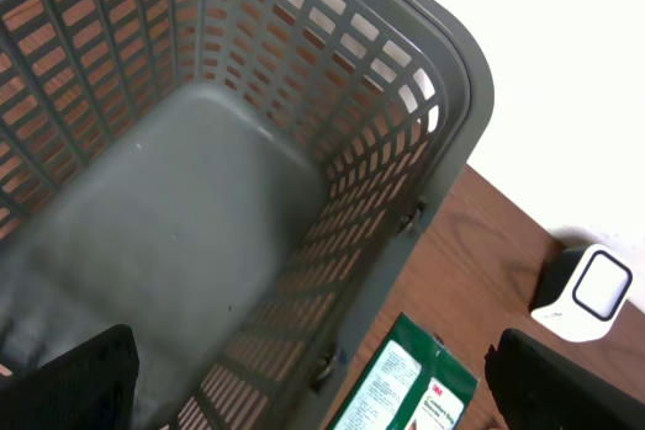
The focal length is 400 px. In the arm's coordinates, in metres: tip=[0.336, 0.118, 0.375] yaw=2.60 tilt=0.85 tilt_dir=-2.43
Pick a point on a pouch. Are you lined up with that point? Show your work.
Pouch: pixel (407, 387)
Going straight down, the gripper lands at: (202, 350)
Offset right in the image ≈ 0.244 m
Offset up in the image ≈ -0.041 m
Image right, in the arm's axes = (cos(yaw), sin(yaw)) = (cos(2.60), sin(2.60)) = (-0.857, 0.516)
Image up, in the arm's axes = (-sin(yaw), cos(yaw)) = (-0.516, -0.857)
Move = offset right · image right + offset up · image up = 0.244 · (-0.857, 0.516) + (-0.041) · (-0.516, -0.857) = (-0.188, 0.161) m
Target = tip + move = (0.336, 0.118) + (-0.188, 0.161) = (0.148, 0.279) m
Distance to move = √((-0.188)² + 0.161²) = 0.248 m
Lined up (within 0.02 m)? 0.248 ≥ 0.02, so no
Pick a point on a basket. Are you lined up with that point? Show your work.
Basket: pixel (463, 78)
Going straight down, the gripper lands at: (202, 350)
Offset right in the image ≈ 0.143 m
Offset up in the image ≈ 0.184 m
Image right, in the arm's axes = (cos(yaw), sin(yaw)) = (cos(2.60), sin(2.60)) = (-0.857, 0.516)
Image up, in the arm's axes = (-sin(yaw), cos(yaw)) = (-0.516, -0.857)
Move = offset right · image right + offset up · image up = 0.143 · (-0.857, 0.516) + 0.184 · (-0.516, -0.857) = (-0.217, -0.084) m
Target = tip + move = (0.336, 0.118) + (-0.217, -0.084) = (0.119, 0.034) m
Distance to move = √((-0.217)² + (-0.084)²) = 0.233 m
Lined up (within 0.02 m)? 0.233 ≥ 0.02, so no
